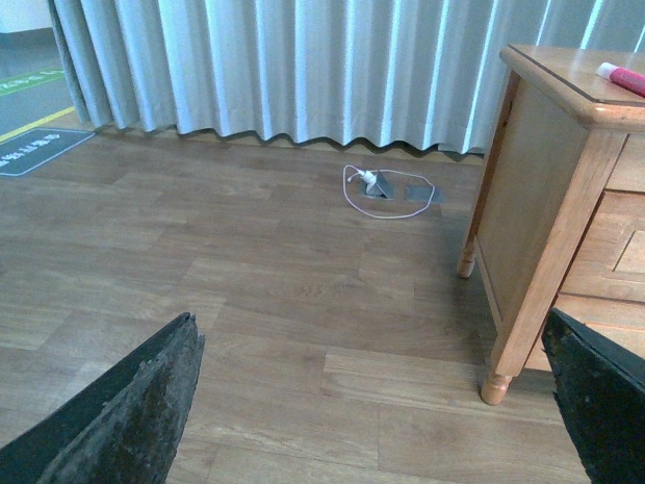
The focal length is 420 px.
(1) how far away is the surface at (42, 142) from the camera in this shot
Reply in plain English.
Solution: About 166 centimeters from the camera.
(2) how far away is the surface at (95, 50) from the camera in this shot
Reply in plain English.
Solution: I'd estimate 156 centimeters.
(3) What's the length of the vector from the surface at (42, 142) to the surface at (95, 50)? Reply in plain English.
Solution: Estimated: 43 centimeters.
